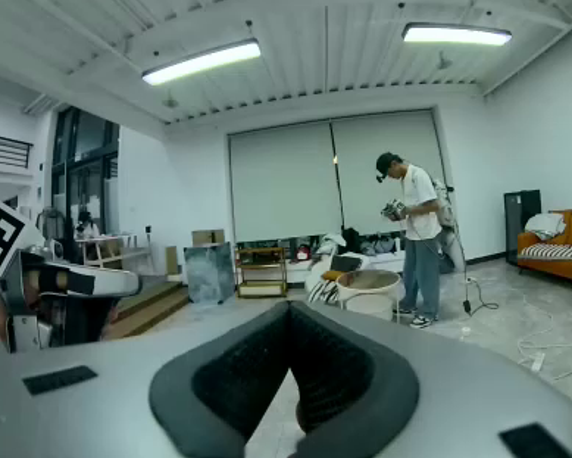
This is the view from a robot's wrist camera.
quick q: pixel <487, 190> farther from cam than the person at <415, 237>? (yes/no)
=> yes
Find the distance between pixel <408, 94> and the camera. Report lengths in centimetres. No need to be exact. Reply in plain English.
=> The z-distance from the camera to pixel <408, 94> is 272 cm.
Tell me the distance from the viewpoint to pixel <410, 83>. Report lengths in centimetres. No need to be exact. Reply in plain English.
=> The depth of pixel <410, 83> is 263 cm.
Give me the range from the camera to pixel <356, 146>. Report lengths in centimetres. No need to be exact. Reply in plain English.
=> Pixel <356, 146> appears at a camera distance of 318 cm.
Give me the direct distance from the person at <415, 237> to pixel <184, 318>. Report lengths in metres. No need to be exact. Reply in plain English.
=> A straight line from the person at <415, 237> to pixel <184, 318> would be 2.63 m long.
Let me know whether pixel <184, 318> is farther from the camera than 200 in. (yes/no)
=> no
